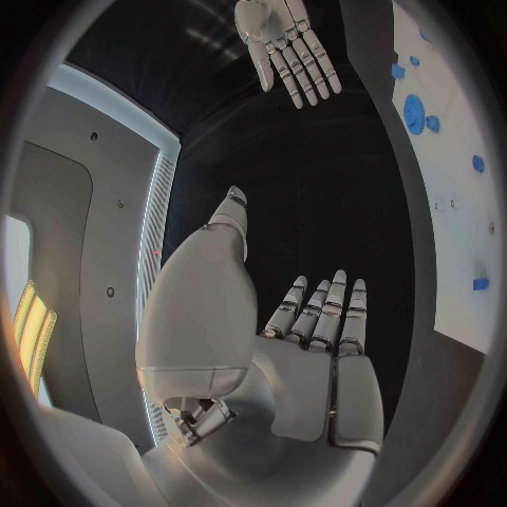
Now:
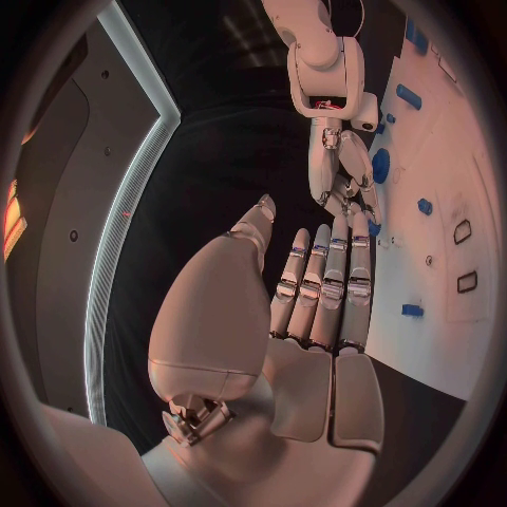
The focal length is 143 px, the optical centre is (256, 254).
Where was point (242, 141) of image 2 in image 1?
[247, 137]
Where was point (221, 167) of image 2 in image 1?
[234, 172]
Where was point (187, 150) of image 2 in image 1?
[196, 169]
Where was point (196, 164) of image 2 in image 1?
[209, 179]
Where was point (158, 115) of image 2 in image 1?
[158, 149]
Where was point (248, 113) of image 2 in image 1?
[244, 107]
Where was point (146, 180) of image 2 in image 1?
[164, 213]
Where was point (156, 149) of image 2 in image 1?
[166, 181]
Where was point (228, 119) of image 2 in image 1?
[226, 122]
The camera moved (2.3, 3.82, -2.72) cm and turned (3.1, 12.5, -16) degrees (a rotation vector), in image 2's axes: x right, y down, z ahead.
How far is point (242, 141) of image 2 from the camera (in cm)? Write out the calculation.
Same point in image 1: (247, 137)
Lens distortion: too large to triangulate
Depth ≈ 89.2 cm
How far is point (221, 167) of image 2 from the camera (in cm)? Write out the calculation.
Same point in image 1: (234, 172)
Lens distortion: too large to triangulate
Depth ≈ 86.8 cm
